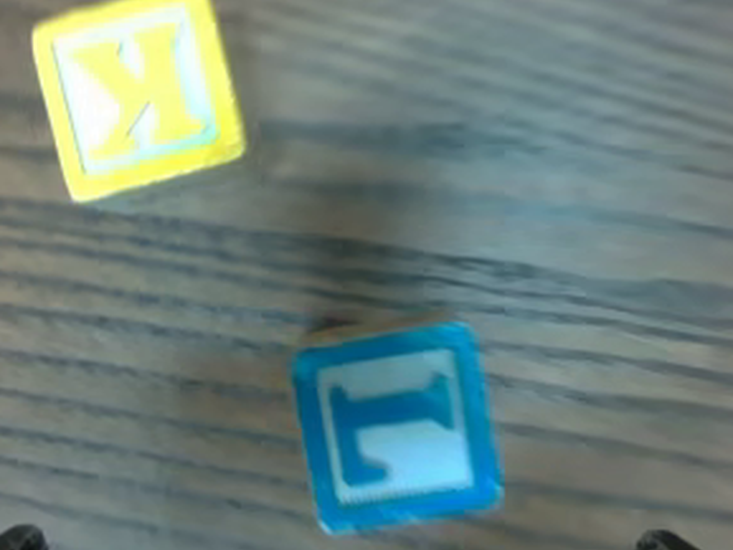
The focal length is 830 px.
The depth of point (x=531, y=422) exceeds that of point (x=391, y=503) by 3cm.
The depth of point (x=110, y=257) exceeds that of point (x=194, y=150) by 3cm.
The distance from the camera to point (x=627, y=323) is 16cm.
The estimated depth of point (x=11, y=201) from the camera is 16cm.
